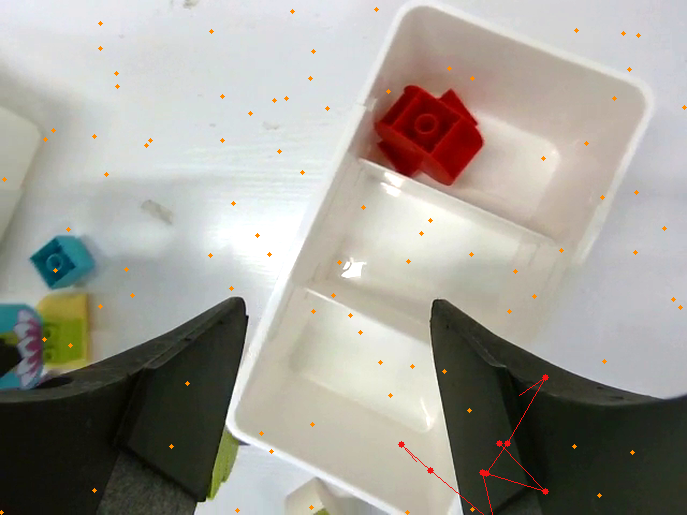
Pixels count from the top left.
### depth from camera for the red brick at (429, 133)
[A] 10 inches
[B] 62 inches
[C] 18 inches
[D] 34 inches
[A] 10 inches

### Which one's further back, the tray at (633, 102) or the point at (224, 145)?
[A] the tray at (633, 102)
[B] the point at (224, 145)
[B] the point at (224, 145)

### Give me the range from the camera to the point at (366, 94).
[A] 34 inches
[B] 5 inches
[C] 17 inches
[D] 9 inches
[D] 9 inches

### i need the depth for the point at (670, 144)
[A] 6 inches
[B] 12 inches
[B] 12 inches

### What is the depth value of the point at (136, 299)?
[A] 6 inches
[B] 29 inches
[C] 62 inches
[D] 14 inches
[D] 14 inches

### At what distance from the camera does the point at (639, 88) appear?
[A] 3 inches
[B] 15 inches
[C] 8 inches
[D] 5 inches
[C] 8 inches

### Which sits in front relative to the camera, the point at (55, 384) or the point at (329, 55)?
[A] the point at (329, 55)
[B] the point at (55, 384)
[B] the point at (55, 384)

